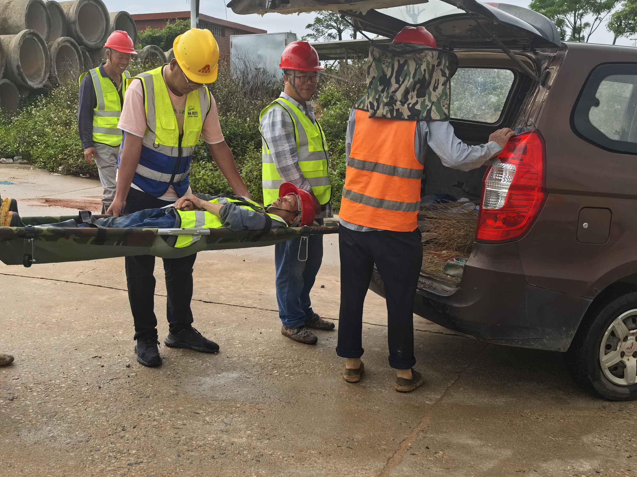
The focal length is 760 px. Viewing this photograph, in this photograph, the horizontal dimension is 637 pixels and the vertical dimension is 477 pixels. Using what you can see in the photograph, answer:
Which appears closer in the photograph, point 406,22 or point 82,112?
point 406,22

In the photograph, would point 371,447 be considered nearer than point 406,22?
Yes

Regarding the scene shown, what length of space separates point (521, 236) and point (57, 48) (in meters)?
15.6

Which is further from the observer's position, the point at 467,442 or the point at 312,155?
the point at 312,155

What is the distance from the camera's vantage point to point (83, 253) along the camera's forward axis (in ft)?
10.7

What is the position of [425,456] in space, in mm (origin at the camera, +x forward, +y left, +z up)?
(3089, -420, -865)

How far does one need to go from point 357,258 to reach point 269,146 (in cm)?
88

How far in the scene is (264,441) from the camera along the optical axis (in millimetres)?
3153

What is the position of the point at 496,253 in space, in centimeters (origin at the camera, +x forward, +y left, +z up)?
(337, -77, -6)

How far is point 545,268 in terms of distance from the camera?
337 cm

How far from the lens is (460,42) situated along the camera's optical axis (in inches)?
160

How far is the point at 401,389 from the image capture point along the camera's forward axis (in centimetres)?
373

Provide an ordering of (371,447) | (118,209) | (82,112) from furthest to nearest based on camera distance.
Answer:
(82,112) > (118,209) > (371,447)

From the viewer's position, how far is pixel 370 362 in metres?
4.17

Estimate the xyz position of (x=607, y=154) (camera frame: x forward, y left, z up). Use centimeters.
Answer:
(341, -125, 37)

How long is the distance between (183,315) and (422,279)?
4.44ft

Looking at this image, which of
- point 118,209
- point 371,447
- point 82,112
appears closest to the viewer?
point 371,447

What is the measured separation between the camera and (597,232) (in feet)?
11.1

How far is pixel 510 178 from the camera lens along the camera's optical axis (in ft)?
10.9

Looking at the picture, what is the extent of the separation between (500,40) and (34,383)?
2.82m

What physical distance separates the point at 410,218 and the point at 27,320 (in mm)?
2551

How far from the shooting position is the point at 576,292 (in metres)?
3.41

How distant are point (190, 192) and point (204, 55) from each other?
73 centimetres
